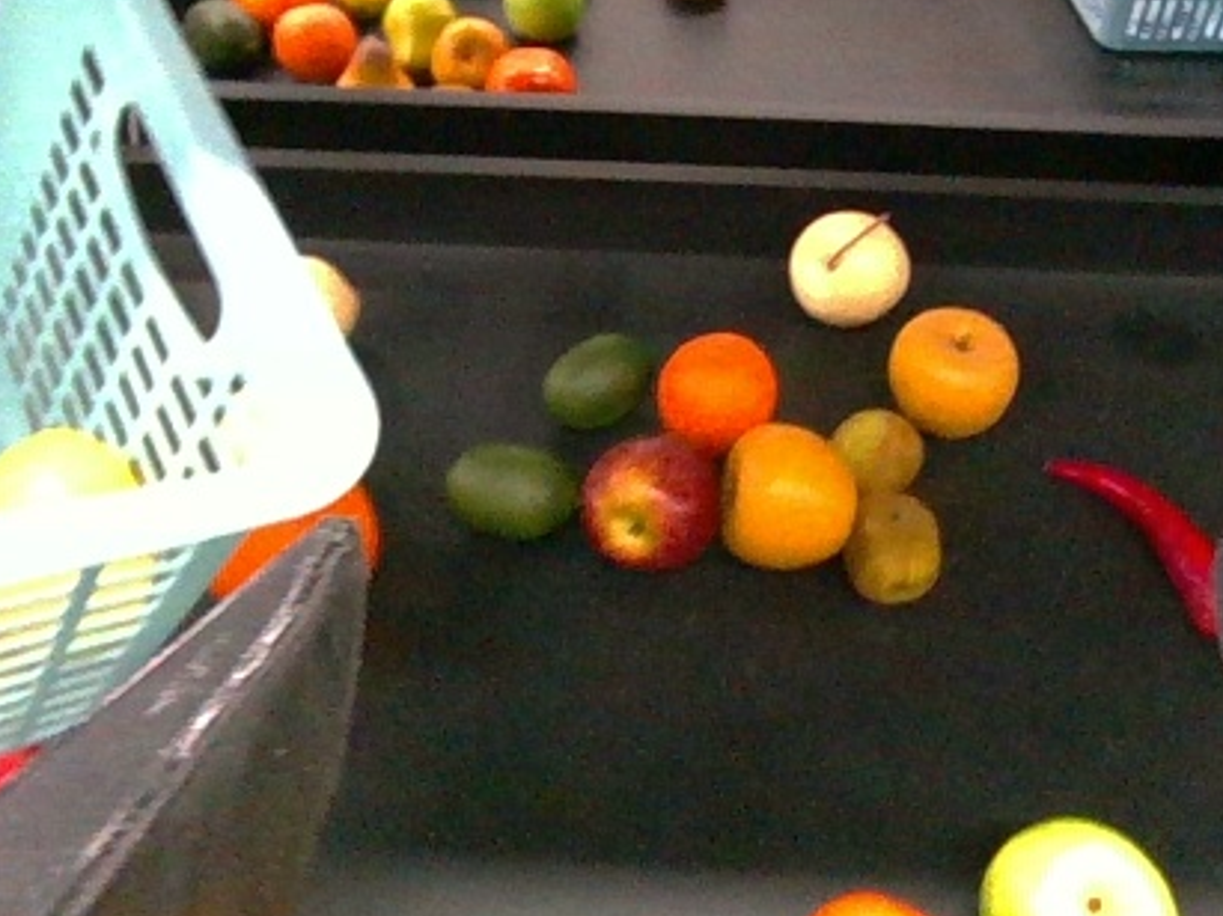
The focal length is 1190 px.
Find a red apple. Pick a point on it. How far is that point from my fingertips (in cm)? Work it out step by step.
Where the fingertips would meet: pixel (777, 566), depth ≈ 10.0 cm
Red apple: pixel (656, 492), depth ≈ 66.7 cm
Ahead = object depth - fingertip depth = 66.7 - 10.0 = 56.7 cm
Right of the fingertips ≈ -2.4 cm
Down from the fingertips ≈ 8.6 cm
Straight-line distance = √(ahead² + right² + down²) = √(56.7² + (-2.4)² + 8.6²) = 57.4 cm
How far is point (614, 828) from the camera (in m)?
0.581
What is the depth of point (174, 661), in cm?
7.4
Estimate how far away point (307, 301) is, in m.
0.371
